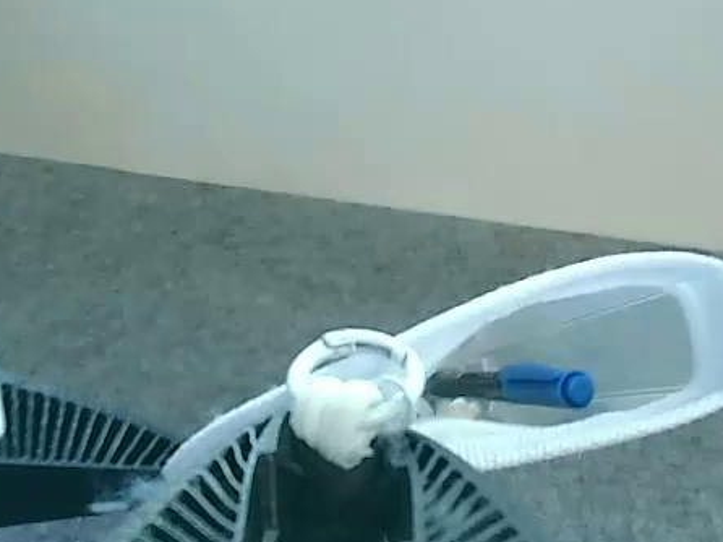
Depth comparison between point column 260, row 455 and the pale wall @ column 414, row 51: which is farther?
the pale wall @ column 414, row 51
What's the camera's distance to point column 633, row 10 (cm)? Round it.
40 centimeters
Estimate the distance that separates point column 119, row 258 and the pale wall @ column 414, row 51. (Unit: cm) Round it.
22 centimeters
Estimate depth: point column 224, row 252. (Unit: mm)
457 millimeters
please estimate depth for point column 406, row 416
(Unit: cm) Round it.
12 centimeters
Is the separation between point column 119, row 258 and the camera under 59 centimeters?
yes
